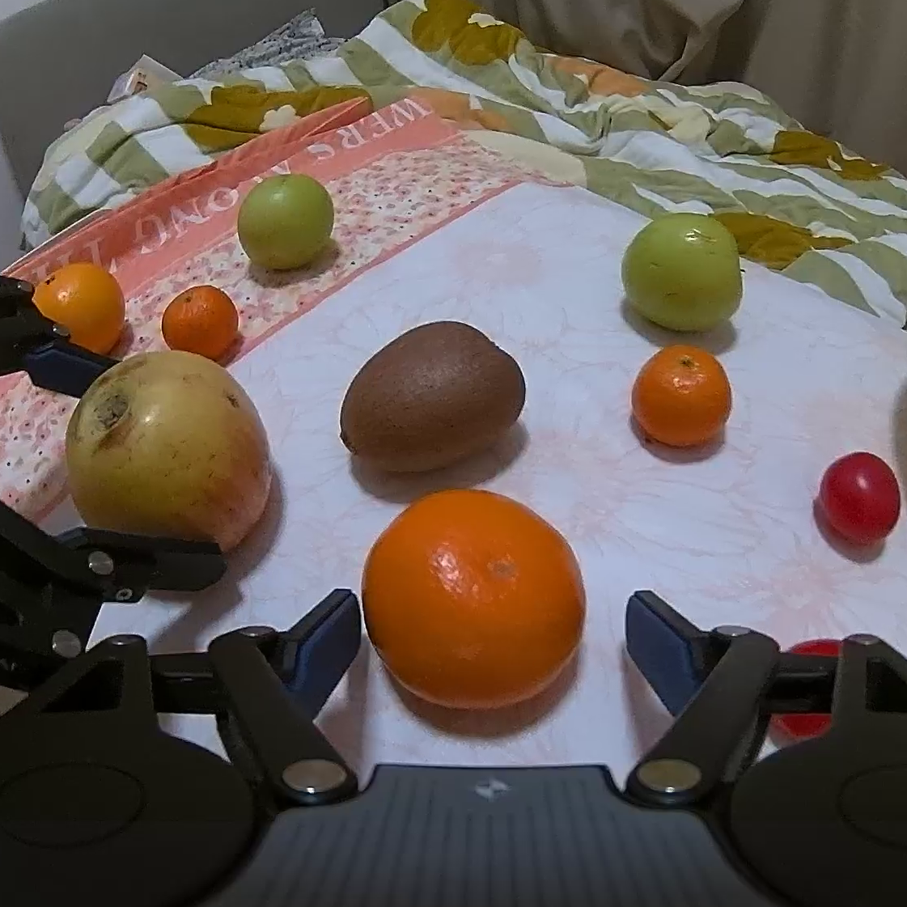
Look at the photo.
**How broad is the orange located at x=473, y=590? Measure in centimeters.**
roughly 5.5 cm

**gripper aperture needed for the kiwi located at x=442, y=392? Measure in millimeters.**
My estimate is 63 mm.

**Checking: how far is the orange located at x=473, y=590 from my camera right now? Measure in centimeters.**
13.7 cm from the camera.

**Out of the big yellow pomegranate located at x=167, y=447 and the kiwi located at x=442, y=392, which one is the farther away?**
My answer is the kiwi.

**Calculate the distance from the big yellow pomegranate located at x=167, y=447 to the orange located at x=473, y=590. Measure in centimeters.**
I get 9.2 cm.

